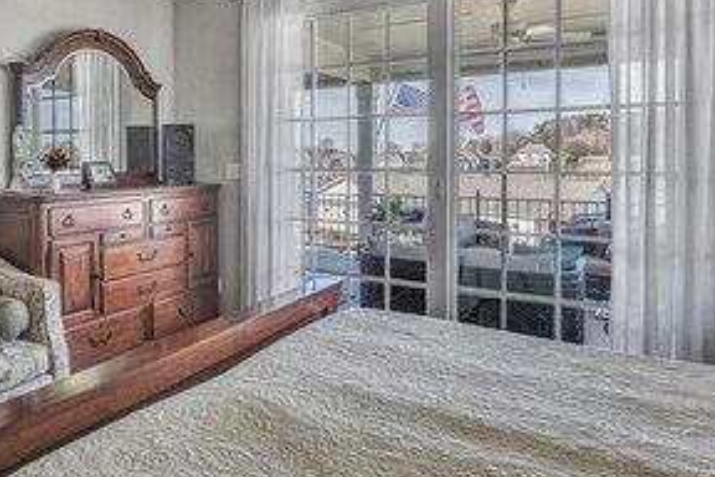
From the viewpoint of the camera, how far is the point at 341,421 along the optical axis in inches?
54.1

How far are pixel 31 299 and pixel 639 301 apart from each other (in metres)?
2.76

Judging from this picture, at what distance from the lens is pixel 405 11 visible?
3.71 meters

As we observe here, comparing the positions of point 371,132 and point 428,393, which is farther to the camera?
point 371,132

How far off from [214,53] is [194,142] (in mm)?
655

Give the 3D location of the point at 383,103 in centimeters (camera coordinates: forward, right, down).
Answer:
(378, 11, -83)

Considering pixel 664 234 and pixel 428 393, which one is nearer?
pixel 428 393

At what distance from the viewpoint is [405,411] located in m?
1.46

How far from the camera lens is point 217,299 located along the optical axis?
421 cm

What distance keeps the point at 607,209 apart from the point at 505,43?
1.00 metres

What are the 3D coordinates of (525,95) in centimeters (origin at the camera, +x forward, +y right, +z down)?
(343, 81, -76)

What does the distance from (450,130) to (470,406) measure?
2.31 m

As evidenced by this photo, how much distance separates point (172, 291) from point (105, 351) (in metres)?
0.66

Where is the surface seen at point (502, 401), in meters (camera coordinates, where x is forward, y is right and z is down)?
(1.57, 0.31, 0.37)

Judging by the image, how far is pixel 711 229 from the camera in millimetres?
3037

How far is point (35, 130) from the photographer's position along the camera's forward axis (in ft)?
10.4

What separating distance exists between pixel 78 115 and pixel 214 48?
3.87ft

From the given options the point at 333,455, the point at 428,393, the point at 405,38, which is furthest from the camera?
the point at 405,38

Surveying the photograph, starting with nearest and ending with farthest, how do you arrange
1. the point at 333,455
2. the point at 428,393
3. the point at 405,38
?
the point at 333,455 → the point at 428,393 → the point at 405,38

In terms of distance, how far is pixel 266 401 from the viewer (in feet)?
4.63

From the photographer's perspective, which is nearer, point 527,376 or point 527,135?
point 527,376

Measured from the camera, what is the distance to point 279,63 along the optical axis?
3873 mm

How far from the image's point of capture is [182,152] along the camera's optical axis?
13.4 feet
